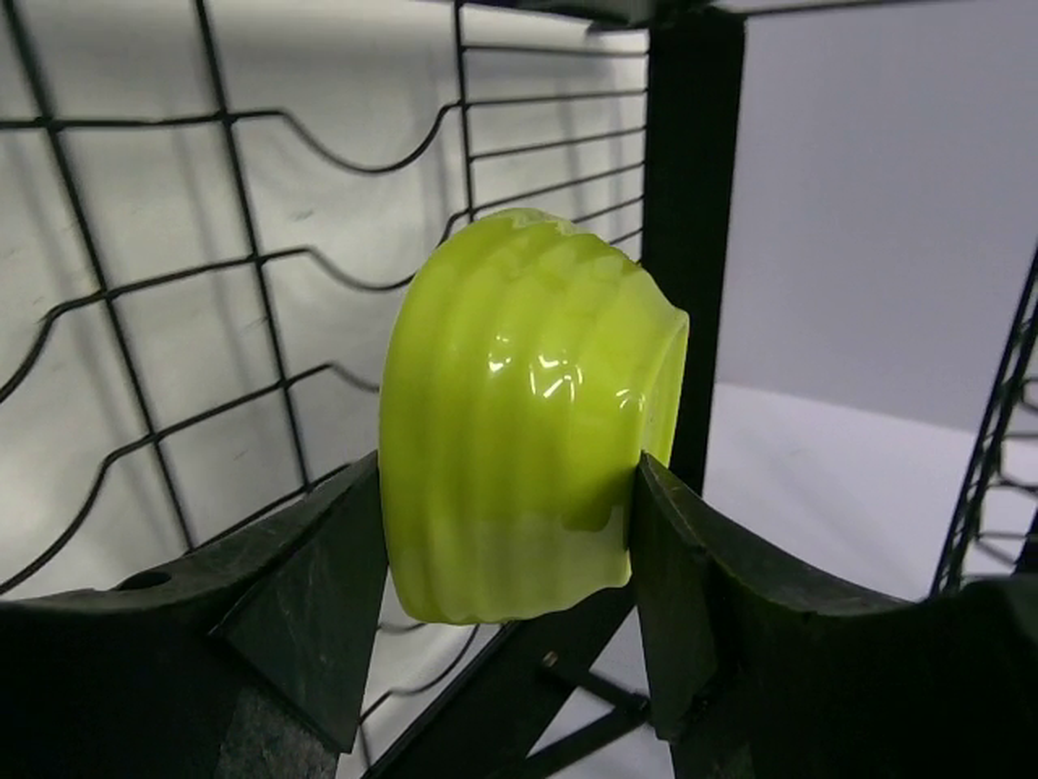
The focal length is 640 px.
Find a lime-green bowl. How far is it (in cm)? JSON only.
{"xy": [536, 361], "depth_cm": 12.6}
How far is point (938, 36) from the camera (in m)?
0.339
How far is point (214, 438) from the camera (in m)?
0.191
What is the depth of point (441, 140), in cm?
24.5
